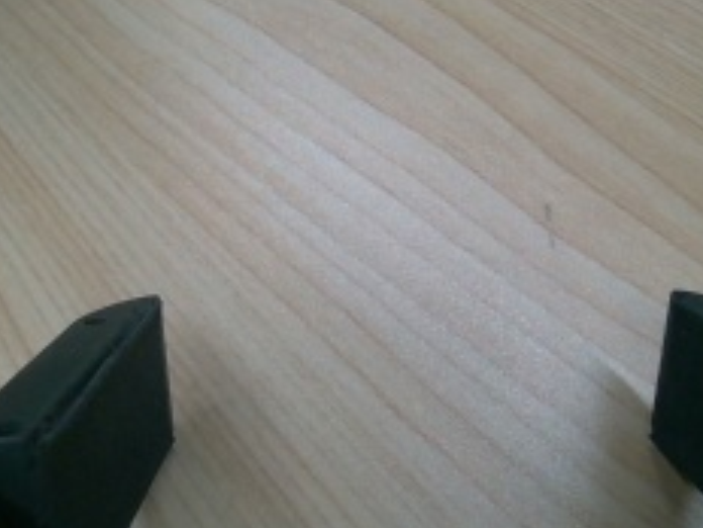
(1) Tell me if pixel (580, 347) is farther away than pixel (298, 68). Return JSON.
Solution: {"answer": false}
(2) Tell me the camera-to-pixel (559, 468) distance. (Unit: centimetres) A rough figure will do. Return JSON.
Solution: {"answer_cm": 10}
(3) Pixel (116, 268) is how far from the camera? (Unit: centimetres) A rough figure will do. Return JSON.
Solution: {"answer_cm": 12}
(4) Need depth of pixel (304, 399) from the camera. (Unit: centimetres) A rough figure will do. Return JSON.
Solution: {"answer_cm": 10}
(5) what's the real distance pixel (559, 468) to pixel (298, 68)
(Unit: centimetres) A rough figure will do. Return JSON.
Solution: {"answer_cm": 10}
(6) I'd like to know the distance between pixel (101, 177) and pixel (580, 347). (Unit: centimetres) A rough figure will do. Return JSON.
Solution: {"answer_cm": 9}
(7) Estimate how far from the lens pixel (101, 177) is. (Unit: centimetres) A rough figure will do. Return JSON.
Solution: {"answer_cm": 13}
